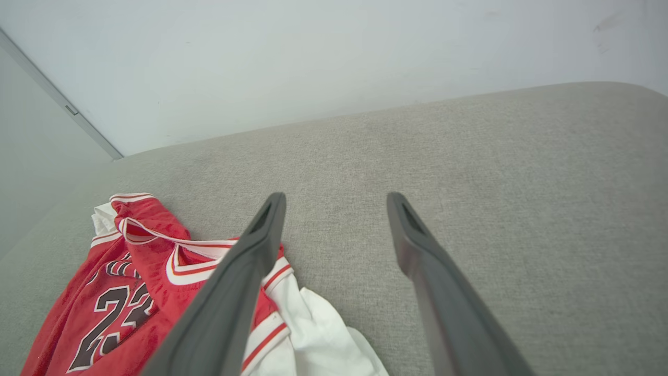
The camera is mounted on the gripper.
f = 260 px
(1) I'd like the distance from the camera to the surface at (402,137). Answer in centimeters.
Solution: About 34.8 cm.
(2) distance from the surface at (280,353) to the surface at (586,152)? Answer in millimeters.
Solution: About 347 mm.
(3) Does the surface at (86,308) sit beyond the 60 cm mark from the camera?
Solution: No.
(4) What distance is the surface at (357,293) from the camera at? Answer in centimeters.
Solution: About 20.8 cm.
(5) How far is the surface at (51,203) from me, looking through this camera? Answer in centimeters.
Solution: About 72.5 cm.
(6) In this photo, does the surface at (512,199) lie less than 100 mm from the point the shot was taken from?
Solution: No.
